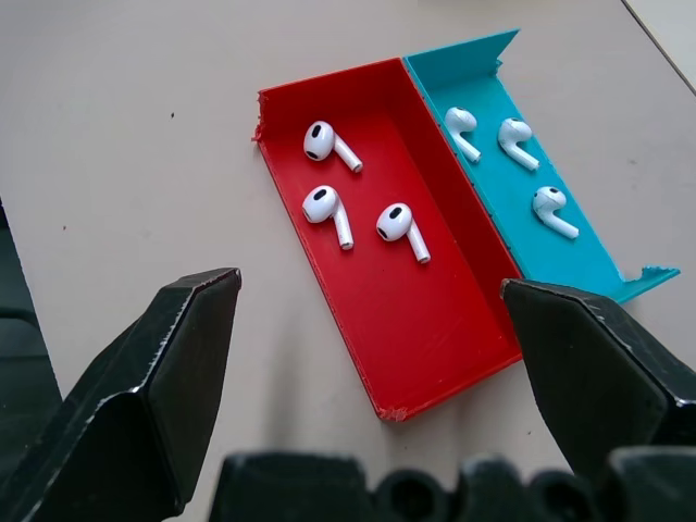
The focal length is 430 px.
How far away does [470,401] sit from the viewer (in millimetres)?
187

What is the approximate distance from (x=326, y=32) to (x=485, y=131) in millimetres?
106

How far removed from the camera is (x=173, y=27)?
23.0 centimetres

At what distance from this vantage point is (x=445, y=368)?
18.8 cm

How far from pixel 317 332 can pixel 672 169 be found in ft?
0.754

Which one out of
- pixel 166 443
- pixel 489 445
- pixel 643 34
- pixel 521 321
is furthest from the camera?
pixel 643 34

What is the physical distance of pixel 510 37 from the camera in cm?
23.2

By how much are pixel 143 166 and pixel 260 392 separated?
118 mm

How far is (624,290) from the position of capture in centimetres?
20.1

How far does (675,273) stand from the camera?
18.8 centimetres

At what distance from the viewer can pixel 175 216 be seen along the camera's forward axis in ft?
0.642

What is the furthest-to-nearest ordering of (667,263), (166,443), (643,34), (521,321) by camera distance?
(643,34) → (667,263) → (521,321) → (166,443)

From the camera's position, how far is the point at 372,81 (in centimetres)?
20.8

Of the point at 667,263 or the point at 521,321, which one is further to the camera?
the point at 667,263

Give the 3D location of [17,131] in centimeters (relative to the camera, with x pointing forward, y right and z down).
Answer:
(19.8, -15.1, -6.0)

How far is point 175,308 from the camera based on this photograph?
70 mm

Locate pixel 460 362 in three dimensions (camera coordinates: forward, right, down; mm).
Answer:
(190, 52, 45)

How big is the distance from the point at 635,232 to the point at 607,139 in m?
0.059

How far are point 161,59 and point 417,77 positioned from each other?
13.2 centimetres

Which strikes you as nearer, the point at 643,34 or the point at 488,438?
the point at 488,438

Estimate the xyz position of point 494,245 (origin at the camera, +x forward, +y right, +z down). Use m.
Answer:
(0.187, 0.066, -0.006)

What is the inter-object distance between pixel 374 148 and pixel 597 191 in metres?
0.126

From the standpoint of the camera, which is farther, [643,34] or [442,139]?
[643,34]
